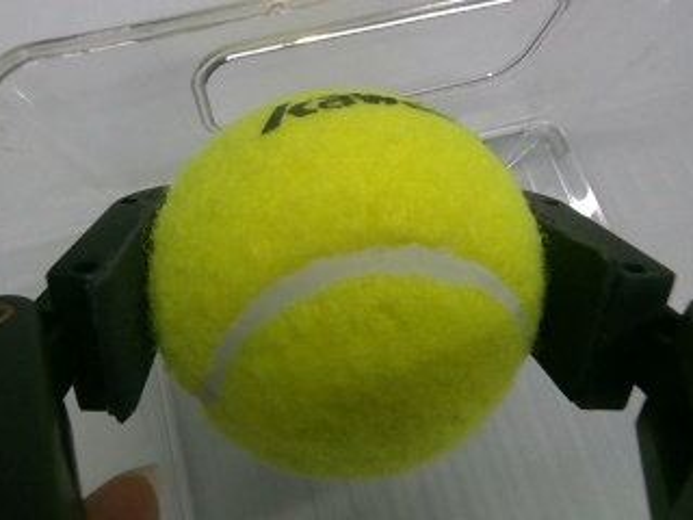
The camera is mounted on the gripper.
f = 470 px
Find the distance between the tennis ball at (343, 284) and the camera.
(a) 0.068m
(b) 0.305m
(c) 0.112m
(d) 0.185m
(a)
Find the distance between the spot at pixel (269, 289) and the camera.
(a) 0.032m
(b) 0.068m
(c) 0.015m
(b)
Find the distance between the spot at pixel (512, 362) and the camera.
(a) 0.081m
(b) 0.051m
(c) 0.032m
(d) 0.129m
(a)
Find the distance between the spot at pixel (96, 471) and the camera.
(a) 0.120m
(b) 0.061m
(a)
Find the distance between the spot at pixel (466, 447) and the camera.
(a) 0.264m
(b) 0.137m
(b)
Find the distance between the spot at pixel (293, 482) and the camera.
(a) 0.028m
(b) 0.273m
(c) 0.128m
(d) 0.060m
(c)
